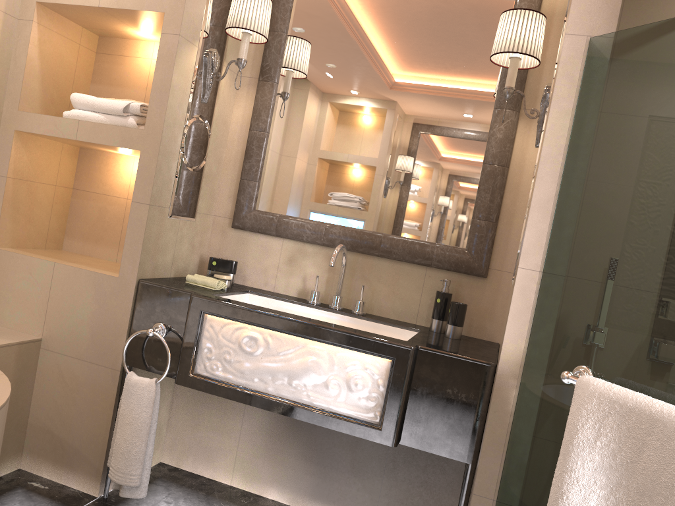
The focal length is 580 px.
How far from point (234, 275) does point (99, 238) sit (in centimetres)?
69

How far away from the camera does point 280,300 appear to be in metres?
2.43

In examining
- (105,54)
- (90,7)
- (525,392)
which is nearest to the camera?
(90,7)

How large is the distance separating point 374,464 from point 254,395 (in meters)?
0.66

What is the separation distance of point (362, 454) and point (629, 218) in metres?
2.52

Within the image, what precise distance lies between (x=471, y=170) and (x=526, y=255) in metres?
0.82

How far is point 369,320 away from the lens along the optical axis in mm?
2317

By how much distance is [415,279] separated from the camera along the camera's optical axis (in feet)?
7.87

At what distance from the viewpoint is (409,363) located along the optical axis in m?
1.86

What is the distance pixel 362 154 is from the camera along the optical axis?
2.45m

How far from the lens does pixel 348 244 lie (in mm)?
2444

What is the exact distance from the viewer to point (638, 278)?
3.71 m

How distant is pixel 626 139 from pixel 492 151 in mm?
2093

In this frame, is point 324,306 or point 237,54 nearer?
point 324,306

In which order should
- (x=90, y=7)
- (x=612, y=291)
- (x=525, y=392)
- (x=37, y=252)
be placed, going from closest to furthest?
(x=90, y=7) < (x=37, y=252) < (x=525, y=392) < (x=612, y=291)

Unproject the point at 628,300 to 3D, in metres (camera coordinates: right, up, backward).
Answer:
(1.84, -0.30, -3.69)

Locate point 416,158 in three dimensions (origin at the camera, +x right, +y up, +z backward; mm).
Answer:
(325, 386, -2388)

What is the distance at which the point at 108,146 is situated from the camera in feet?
7.56

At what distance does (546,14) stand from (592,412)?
5.41 feet

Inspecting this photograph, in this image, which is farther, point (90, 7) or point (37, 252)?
point (37, 252)

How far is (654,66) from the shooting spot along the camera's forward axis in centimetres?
389

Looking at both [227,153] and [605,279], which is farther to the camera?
[605,279]

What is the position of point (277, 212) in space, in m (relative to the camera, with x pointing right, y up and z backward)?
(-0.26, 0.18, -2.56)
